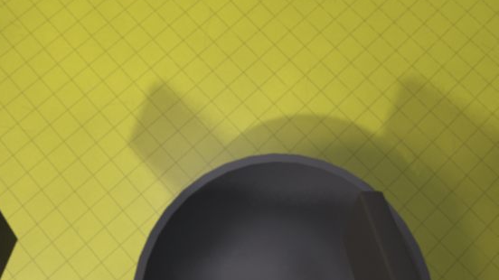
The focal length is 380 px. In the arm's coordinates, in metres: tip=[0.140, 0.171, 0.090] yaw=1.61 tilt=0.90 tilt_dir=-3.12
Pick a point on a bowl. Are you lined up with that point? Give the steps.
Bowl: at (257, 254)
Where the gripper would land if lowered vertically: (183, 209)
Error right in the picture ~ 0.028 m
Error up in the picture ~ -0.018 m
Picture right, in the arm's axes = (cos(yaw), sin(yaw)) = (cos(1.61), sin(1.61)) = (-0.039, 0.999)
Picture up, in the arm's axes = (-sin(yaw), cos(yaw)) = (-0.999, -0.039)
Move = error right * picture right + error up * picture up = 0.028 * (-0.039, 0.999) + (-0.018) * (-0.999, -0.039) = (0.017, 0.029) m
New position = tip + move = (0.140, 0.171) + (0.017, 0.029) = (0.157, 0.200) m
Distance to move = sqrt(0.017**2 + 0.029**2) = 0.034 m
Lined up (within 0.02 m)? 0.034 >= 0.02, so no
